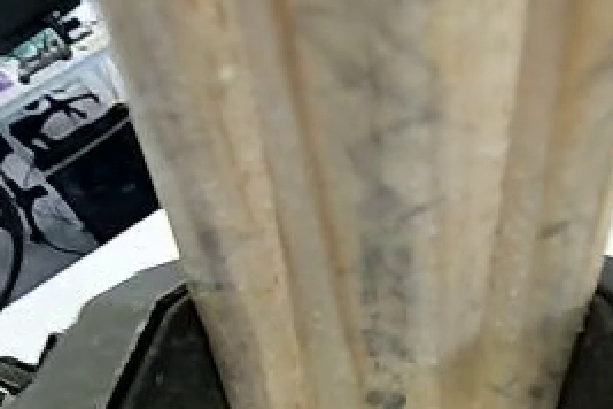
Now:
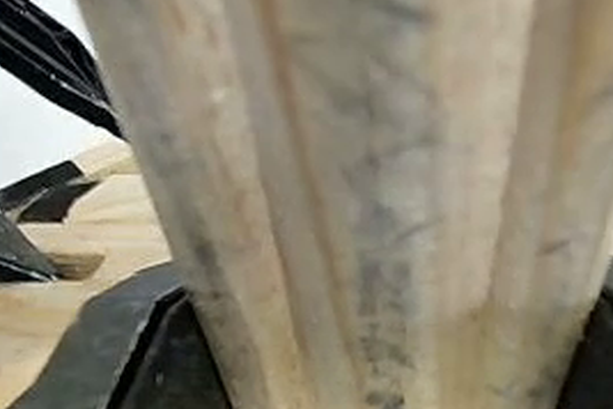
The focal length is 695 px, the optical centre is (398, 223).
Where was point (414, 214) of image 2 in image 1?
moved
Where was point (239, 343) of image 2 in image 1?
on the gripper
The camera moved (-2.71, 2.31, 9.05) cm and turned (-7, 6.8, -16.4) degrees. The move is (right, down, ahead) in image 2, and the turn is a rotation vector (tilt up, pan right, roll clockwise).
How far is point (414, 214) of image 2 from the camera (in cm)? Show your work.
In image 1: it moved, so can't triangulate
Estimated depth ~ 6.1 cm
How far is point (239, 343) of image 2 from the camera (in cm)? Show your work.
In image 1: it moves with the camera, so can't triangulate
Estimated depth ~ 7.4 cm
